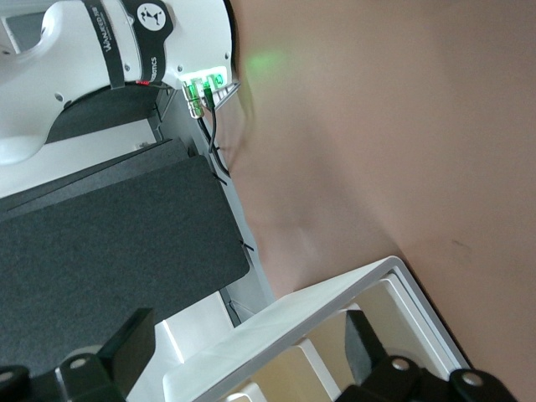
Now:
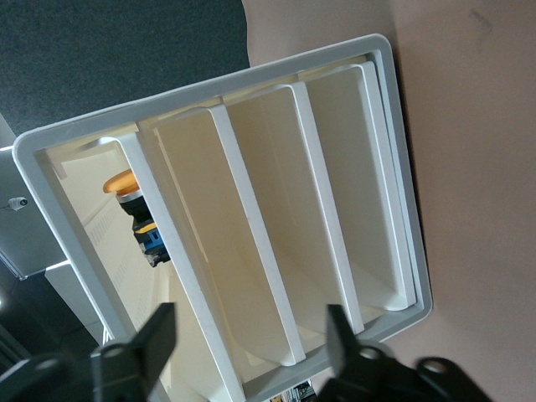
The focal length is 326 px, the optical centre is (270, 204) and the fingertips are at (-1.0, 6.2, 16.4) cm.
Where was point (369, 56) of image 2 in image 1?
[390, 270]
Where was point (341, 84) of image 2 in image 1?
[376, 292]
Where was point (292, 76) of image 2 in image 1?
[347, 302]
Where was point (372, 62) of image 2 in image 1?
[393, 274]
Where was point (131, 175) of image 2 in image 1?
out of view
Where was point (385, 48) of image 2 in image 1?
[400, 263]
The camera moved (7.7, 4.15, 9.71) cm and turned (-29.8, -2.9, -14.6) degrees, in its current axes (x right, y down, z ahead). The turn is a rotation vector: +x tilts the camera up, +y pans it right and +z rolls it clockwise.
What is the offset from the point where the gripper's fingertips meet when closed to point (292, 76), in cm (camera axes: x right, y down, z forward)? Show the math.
Same point in image 1: (347, 302)
Lens distortion: small
Without the rotation = (347, 302) rotated by (29.8, 2.9, 14.6) degrees = (357, 149)
Parallax in y = 149 - 76 = 73 px
Pixels from centre = 149 - 204 = -55 px
Depth = (focal length × move down - pixels from centre × move ahead) / parallax = (326 × 4.15 - (-55) × 9.71) / 73 = (1352.9 - (-534.05)) / 73 = 1886.95 / 73 = 25.8 cm
Right of the camera = (x - centre x) × depth / focal length = (292 - 270) × 25.8 / 326 = 1.7 cm
Down from the camera = (y - centre y) × depth / focal length = (76 - 204) × 25.8 / 326 = -10.1 cm
Offset = (right, down, depth) - fingertips = (1.7, -10.1, 25.8) - (-1.0, 6.2, 16.4) = (2.7, -16.3, 9.4) cm
Is that point where the fingertips would close? no
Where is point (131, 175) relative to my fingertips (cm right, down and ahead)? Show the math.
Same point in image 1: out of view, so can't triangulate
Depth by eye ≈ 23.9 cm
Right of the camera = (x - centre x) × depth / focal length = (131 - 270) × 23.9 / 326 = -10.2 cm
Down from the camera = (y - centre y) × depth / focal length = (175 - 204) × 23.9 / 326 = -2.1 cm
Offset = (right, down, depth) - fingertips = (-10.2, -2.1, 23.9) - (-1.0, 6.2, 16.4) = (-9.2, -8.3, 7.5) cm
Is that point where the fingertips would close? no
